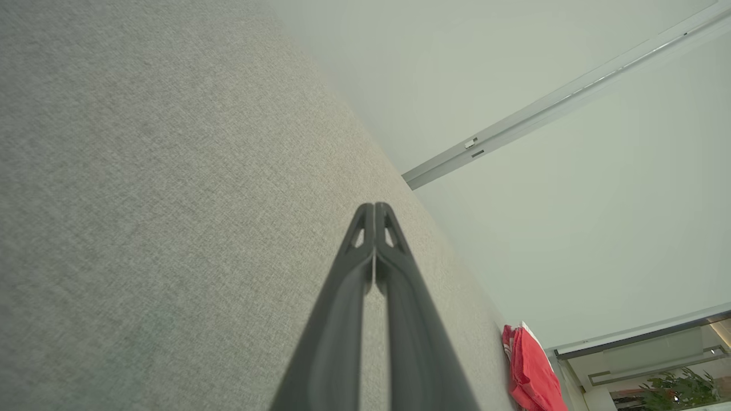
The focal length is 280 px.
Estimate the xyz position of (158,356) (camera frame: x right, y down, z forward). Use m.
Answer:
(-0.094, 0.072, 0.122)

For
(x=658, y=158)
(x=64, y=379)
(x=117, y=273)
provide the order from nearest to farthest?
(x=64, y=379) < (x=117, y=273) < (x=658, y=158)

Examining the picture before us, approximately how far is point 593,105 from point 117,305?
847 mm

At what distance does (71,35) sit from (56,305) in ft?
0.46

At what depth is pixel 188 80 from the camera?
0.19 metres

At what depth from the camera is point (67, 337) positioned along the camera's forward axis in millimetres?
101

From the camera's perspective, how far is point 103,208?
0.12 metres

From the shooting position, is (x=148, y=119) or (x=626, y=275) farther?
(x=626, y=275)

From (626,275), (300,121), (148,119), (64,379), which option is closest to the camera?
(64,379)

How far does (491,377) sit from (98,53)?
1.771 ft

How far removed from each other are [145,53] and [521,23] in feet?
2.12

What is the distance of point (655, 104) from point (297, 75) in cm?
78.0

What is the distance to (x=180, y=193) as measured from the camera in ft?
0.51

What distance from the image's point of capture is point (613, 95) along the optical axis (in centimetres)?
60.1

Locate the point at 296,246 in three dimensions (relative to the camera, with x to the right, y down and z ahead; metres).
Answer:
(-0.051, 0.036, 0.206)

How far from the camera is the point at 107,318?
0.369 ft

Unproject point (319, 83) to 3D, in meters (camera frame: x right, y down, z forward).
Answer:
(-0.059, -0.148, 0.359)

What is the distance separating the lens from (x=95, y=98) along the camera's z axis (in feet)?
0.45

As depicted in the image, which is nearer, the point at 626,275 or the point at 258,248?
the point at 258,248

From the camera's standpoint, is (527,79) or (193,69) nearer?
(193,69)

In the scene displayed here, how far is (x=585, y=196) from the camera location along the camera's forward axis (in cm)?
75.2

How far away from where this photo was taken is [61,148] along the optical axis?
119mm

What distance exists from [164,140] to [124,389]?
12.4 cm
